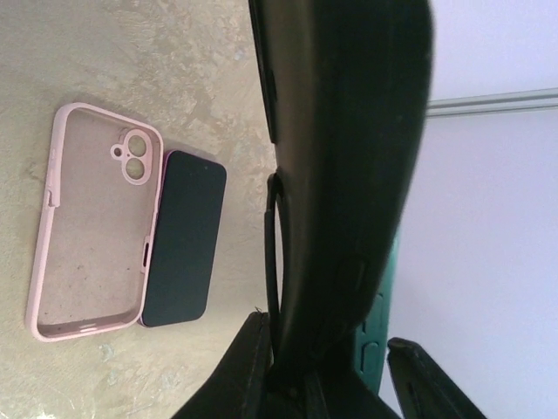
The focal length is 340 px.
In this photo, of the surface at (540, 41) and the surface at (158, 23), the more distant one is the surface at (540, 41).
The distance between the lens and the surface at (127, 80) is 0.250 meters.
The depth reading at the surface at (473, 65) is 0.611 meters.
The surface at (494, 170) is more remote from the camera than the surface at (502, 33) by 0.166 meters.
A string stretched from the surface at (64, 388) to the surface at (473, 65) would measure 0.735 meters.
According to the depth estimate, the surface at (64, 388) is 0.227 meters from the camera.
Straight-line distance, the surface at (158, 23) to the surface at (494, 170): 0.685 meters.
